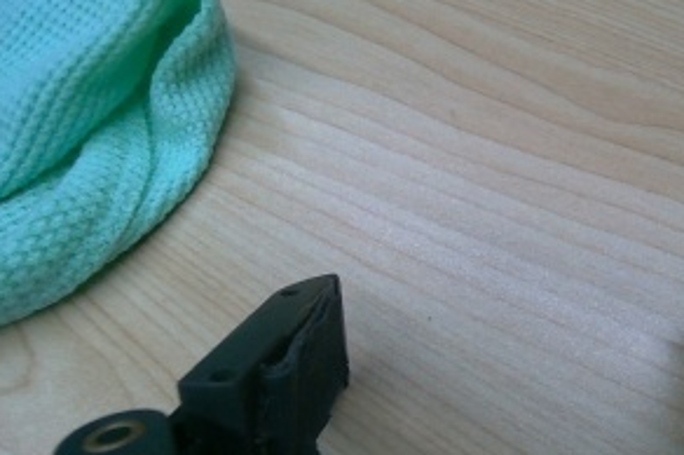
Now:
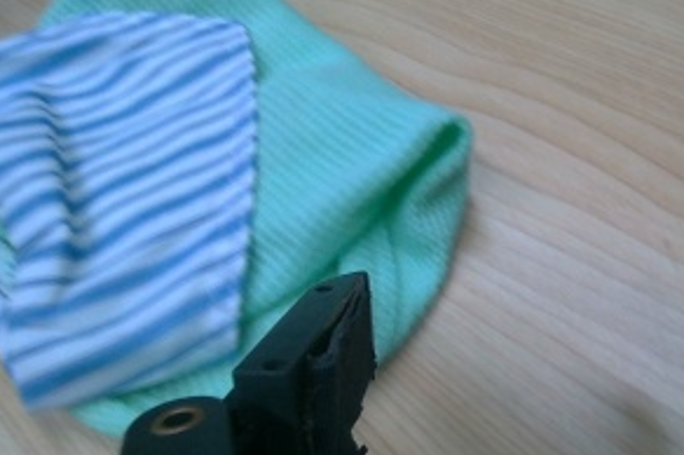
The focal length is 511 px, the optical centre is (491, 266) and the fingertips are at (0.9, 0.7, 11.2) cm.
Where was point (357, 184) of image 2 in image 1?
[78, 53]
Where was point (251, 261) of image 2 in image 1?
out of view
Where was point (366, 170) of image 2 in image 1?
[88, 37]
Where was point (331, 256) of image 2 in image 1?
[72, 143]
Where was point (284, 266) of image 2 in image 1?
[1, 152]
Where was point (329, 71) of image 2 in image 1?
out of view
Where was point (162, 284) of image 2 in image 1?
out of view
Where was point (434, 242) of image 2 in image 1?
[191, 124]
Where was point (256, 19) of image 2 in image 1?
out of view
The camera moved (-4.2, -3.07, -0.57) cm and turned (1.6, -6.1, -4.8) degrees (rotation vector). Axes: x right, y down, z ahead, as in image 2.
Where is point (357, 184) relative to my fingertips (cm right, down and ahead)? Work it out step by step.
Same point in image 1: (78, 53)
Lens distortion: small
Without the rotation = (78, 53) rotated by (-1.6, 6.1, 4.8) degrees = (182, 55)
Disparity in x = 182 - 357 = -175 px
Pixels from centre = 182 - 491 = -309 px
Depth = (focal length * move right - pixels from centre * move ahead) / disparity = (511 * (-4.2) - (-309) * (-0.57)) / (-175) = (-2146.2 - 176.13) / (-175) = -2322.33 / (-175) = 13.3 cm
Right of the camera = (x - centre x) * depth / focal length = (357 - 491) * 13.3 / 511 = -3.5 cm
Down from the camera = (y - centre y) * depth / focal length = (184 - 266) * 13.3 / 511 = -2.1 cm
Offset = (right, down, depth) - fingertips = (-3.5, -2.1, 13.3) - (0.9, 0.7, 11.2) = (-4.4, -2.8, 2.1) cm
Would the fingertips close on that exact spot? no
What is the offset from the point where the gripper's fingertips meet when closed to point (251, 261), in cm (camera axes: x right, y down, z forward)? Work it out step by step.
Same point in image 1: out of view, so can't triangulate
Depth by eye: about 13.1 cm
Right of the camera = (x - centre x) * depth / focal length = (251 - 491) * 13.1 / 511 = -6.2 cm
Down from the camera = (y - centre y) * depth / focal length = (261 - 266) * 13.1 / 511 = -0.1 cm
Offset = (right, down, depth) - fingertips = (-6.2, -0.1, 13.1) - (0.9, 0.7, 11.2) = (-7.1, -0.8, 1.9) cm
Would the fingertips close on that exact spot? no
